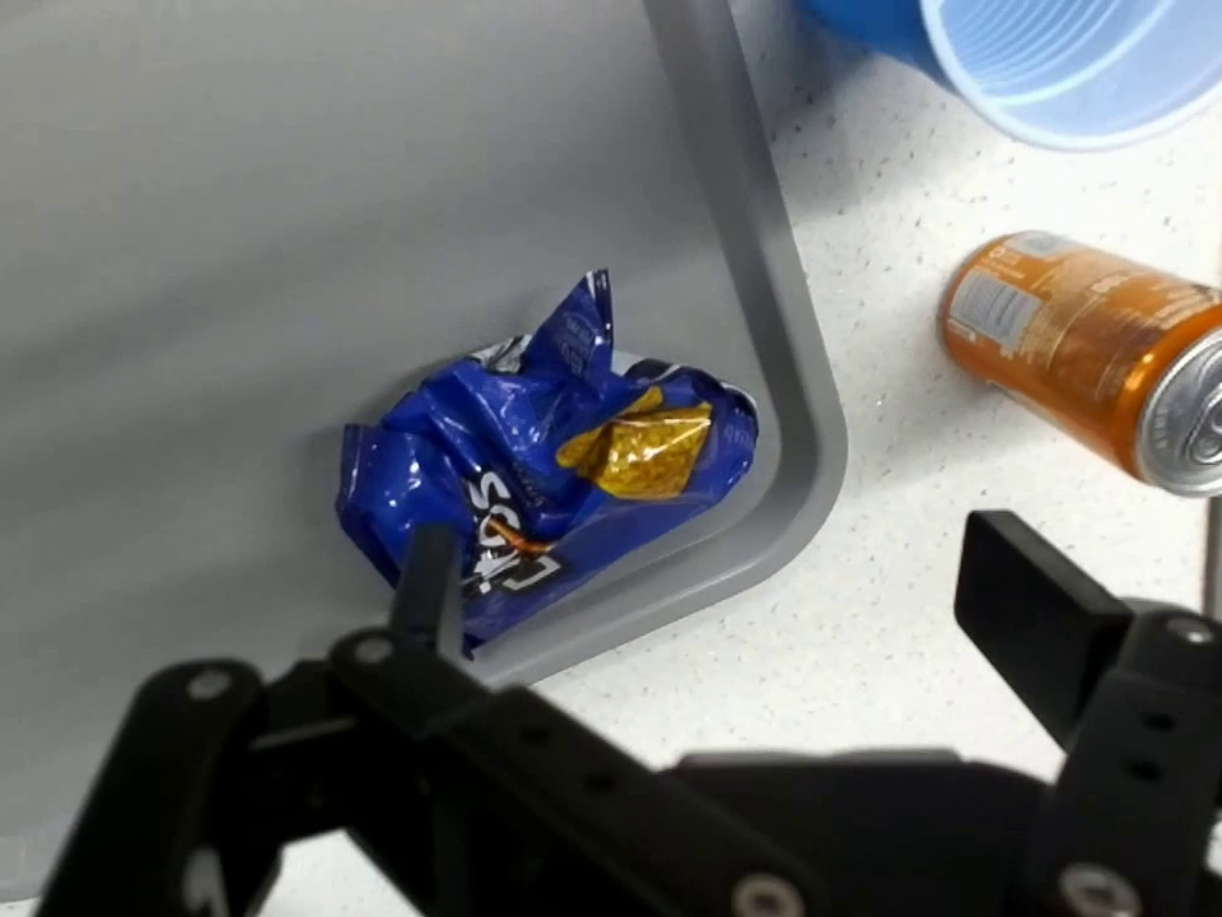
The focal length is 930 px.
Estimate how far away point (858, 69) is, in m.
0.305
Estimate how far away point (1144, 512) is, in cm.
40.5
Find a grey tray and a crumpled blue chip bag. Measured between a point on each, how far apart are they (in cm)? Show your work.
Grey tray: pixel (96, 320), depth ≈ 30.1 cm
Crumpled blue chip bag: pixel (540, 460), depth ≈ 28.2 cm
Gap across the image ≈ 15.1 cm
Depth gap = 30.1 − 28.2 = 1.9 cm
Total distance = √(gap across the image² + depth gap²) = √(15.1² + 1.9²) = 15.2 cm
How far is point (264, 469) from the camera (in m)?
0.331
